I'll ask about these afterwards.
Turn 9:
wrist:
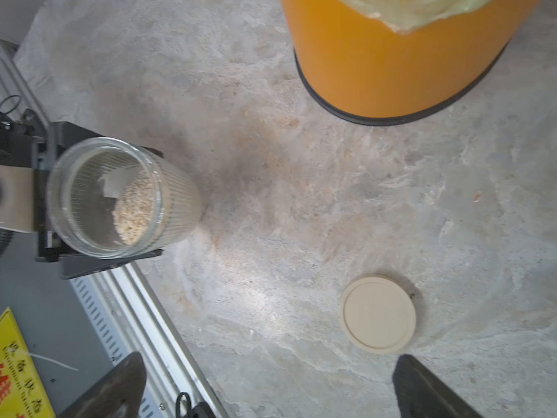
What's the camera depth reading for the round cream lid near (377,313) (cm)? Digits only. 28.9
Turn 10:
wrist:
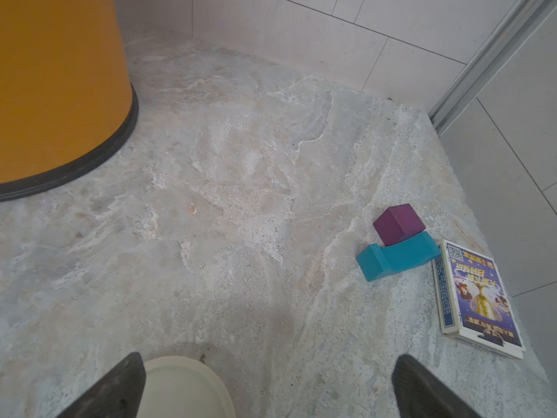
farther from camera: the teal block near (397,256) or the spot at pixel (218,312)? teal block near (397,256)
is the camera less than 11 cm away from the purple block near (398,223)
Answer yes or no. no
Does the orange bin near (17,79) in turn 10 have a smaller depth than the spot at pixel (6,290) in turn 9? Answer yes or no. yes
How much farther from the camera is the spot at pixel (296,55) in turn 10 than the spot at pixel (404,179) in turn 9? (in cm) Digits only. 15.3
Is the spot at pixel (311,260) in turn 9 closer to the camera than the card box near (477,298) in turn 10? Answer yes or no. no
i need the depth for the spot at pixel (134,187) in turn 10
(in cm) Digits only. 23.6
